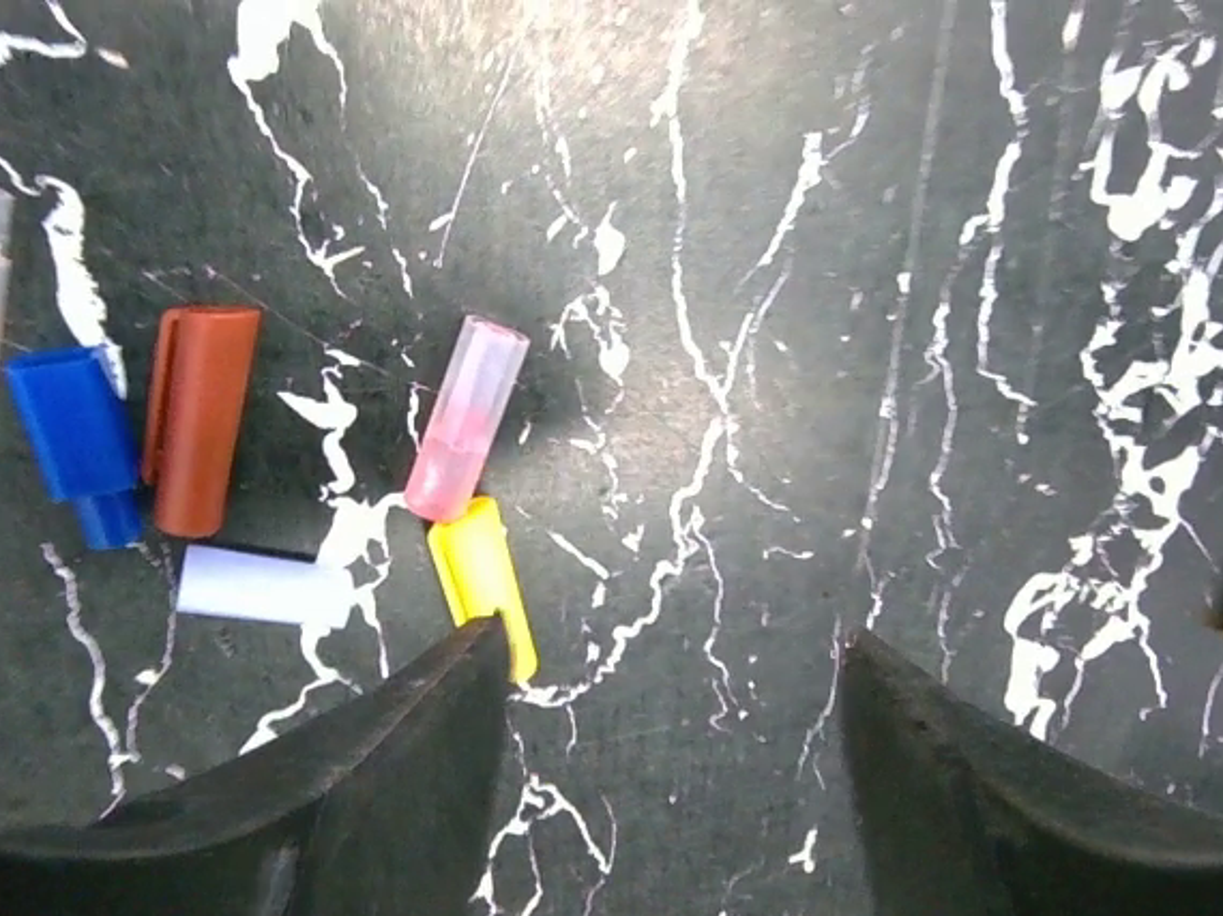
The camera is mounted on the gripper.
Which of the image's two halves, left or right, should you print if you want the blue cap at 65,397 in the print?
left

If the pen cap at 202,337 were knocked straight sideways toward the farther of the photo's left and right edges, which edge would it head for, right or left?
right

